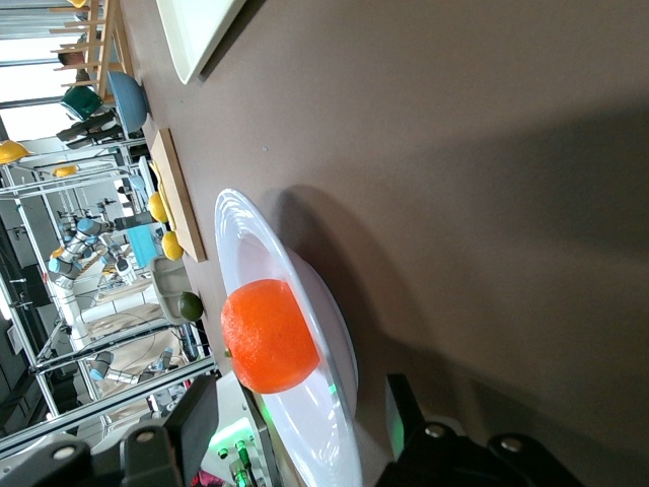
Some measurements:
Input: What's the range from the camera to the spot at [260, 174]?
A) 161 mm
B) 89 mm
C) 292 mm
Output: C
Input: What's the range from the camera to the spot at [352, 315]?
A) 341 mm
B) 218 mm
C) 532 mm
Output: B
Input: What's the range from the camera to the spot at [289, 81]?
A) 205 mm
B) 310 mm
Output: A
Input: What's the range from the camera to the spot at [417, 279]?
A) 156 mm
B) 81 mm
Output: A
Input: What's the range from the camera to the spot at [284, 142]?
A) 235 mm
B) 158 mm
Output: A
Input: What's the range from the camera to the spot at [426, 194]?
A) 136 mm
B) 65 mm
C) 31 mm
Output: A
Input: What is the true 3D distance from the spot at [289, 81] to the spot at [284, 142]?
A) 75 mm
B) 20 mm
C) 11 mm
D) 39 mm
Output: D
Input: Depth of the spot at [359, 297] from the viewer?
A) 205 mm
B) 125 mm
C) 76 mm
D) 336 mm
Output: A
